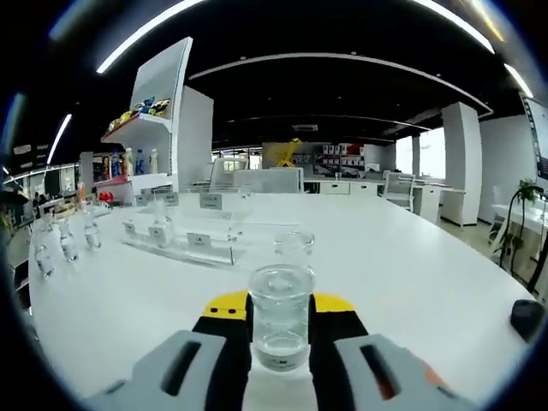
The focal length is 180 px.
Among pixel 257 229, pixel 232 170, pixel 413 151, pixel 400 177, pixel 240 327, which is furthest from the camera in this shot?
pixel 413 151

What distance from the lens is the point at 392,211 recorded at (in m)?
0.63

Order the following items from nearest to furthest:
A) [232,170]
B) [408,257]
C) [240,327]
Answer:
[240,327] → [408,257] → [232,170]

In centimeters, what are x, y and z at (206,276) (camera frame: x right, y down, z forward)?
(-11.2, 10.5, 24.2)

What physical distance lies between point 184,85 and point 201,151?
4.760 feet

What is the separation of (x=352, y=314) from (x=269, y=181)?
3.755 feet

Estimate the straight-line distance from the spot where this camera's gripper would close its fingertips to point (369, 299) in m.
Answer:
0.13

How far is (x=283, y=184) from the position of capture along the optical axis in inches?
46.27

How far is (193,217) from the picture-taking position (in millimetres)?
316

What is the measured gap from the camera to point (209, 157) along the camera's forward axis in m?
3.42

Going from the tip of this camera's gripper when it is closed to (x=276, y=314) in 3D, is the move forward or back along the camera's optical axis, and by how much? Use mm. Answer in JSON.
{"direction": "back", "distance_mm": 39}

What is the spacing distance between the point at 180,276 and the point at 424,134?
575.5cm

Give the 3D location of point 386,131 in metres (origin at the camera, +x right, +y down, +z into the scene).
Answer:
(3.281, -2.339, 4.591)

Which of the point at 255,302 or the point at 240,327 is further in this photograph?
the point at 255,302

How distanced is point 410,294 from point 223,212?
1.088 feet

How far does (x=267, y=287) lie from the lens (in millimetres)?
92

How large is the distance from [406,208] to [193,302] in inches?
105.71

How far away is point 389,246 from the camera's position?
1.093 ft

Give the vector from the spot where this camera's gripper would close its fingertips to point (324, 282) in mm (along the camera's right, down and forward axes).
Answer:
(49, 52, 104)

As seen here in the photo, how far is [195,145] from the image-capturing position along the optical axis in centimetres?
294.8

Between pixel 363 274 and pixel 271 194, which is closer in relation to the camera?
pixel 363 274

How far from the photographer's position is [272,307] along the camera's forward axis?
0.09 metres

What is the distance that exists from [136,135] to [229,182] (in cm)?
99.1

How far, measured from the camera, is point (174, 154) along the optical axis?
3.433 feet

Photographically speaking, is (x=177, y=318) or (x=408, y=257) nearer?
(x=177, y=318)

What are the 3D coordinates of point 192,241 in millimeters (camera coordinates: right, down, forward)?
(-155, 62, 284)

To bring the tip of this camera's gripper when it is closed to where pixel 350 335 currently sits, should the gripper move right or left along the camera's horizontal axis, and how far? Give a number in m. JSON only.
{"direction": "right", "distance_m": 0.019}
